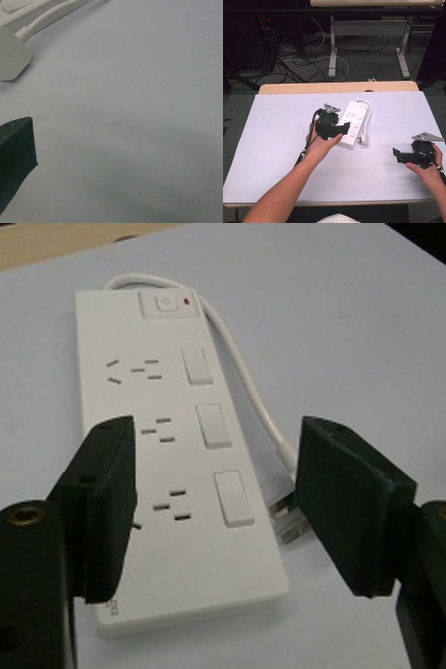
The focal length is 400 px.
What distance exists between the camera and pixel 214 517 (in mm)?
190

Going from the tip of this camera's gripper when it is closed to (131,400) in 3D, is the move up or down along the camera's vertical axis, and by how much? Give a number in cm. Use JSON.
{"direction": "up", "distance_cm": 3.2}

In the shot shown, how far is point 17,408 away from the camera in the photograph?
0.234 meters

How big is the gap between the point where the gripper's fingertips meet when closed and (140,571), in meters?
0.084

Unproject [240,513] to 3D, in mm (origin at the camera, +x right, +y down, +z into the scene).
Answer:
(8, 32, 190)

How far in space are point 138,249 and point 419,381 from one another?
251mm

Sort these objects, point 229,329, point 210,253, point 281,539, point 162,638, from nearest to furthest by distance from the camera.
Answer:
point 162,638
point 281,539
point 229,329
point 210,253

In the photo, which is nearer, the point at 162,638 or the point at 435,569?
the point at 435,569

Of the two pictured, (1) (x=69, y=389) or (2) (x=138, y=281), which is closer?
(1) (x=69, y=389)

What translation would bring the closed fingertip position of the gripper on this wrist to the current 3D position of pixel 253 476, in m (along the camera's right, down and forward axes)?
(0.014, 0.009, 0.092)

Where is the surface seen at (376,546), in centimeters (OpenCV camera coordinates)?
(3.0, 2.0, 8.1)

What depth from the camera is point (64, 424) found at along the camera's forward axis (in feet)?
0.767

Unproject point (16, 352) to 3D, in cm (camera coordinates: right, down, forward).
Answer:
(-13.9, -6.3, 25.7)

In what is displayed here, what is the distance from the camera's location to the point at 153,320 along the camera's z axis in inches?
10.26

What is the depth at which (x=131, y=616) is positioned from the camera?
16.1 centimetres

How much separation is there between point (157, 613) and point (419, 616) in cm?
11.7

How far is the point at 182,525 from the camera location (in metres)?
0.186

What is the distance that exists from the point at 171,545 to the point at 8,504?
0.093 metres

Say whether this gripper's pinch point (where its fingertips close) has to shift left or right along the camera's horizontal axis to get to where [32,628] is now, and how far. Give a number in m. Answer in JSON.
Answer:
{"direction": "left", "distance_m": 0.024}

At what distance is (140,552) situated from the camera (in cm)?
17.6

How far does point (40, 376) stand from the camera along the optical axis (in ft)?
0.820

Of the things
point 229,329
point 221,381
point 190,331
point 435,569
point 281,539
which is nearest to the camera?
point 435,569

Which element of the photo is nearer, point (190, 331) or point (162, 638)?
point (162, 638)

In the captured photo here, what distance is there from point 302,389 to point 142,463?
0.430ft

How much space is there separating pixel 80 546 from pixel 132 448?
34 mm

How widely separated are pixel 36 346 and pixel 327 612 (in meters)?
0.240

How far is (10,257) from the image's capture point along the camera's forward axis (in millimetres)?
344
